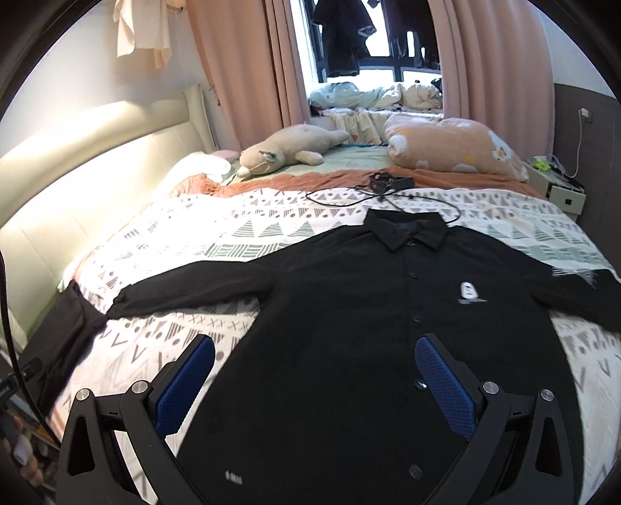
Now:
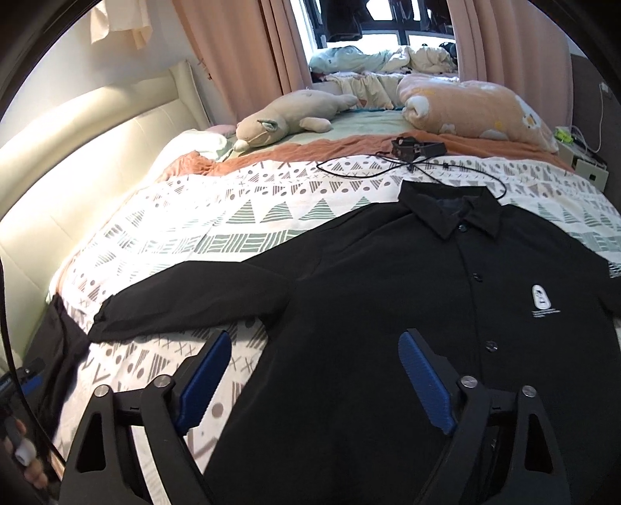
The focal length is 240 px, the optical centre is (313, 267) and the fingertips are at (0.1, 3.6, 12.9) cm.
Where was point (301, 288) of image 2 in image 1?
[285, 276]
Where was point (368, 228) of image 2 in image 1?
[337, 242]
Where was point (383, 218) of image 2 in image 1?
[349, 236]
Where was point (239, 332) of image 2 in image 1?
[239, 308]
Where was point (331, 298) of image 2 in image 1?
[304, 284]
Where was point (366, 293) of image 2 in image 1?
[329, 281]
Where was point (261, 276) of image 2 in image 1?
[257, 269]
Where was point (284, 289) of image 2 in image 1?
[273, 276]
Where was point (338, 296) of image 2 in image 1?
[310, 283]
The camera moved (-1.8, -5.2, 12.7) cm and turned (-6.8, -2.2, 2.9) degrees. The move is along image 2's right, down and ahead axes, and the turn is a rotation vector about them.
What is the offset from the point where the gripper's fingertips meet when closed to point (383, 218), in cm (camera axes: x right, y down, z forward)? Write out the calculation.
Match in image 1: (349, 236)
Lens distortion: too large to triangulate
Depth by eye ≈ 34.6 cm
Right of the camera ≈ 10.6 cm
Down from the camera ≈ -7.4 cm
From the fingertips = (right, down, depth) − fingertips = (10.6, -7.4, 34.6) − (0.1, 3.6, 12.9) = (10.5, -11.0, 21.7) cm
Between the fingers? no
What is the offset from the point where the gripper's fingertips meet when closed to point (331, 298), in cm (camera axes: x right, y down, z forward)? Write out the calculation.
Match in image 1: (304, 284)
Lens distortion: small
Corrected for the turn = (304, 284) rotated by (6.8, 2.2, -2.9) degrees = (313, 256)
Parallax in y = 256 − 298 = -42 px
Pixels from centre = 256 − 267 = -11 px
Depth = (focal length × move down − pixels from centre × move ahead) ÷ parallax = (240 × (-5.2) − (-11) × 12.7) ÷ (-42) = (-1248 − (-139.7)) ÷ (-42) = -1108.3 ÷ (-42) = 26.4 cm
Right of the camera = (x − centre x) × depth ÷ focal length = (331 − 313) × 26.4 ÷ 240 = 2.0 cm
Down from the camera = (y − centre y) × depth ÷ focal length = (298 − 267) × 26.4 ÷ 240 = 3.4 cm
From the fingertips = (right, down, depth) − fingertips = (2.0, 3.4, 26.4) − (0.1, 3.6, 12.9) = (1.9, -0.2, 13.5) cm
Between the fingers? no
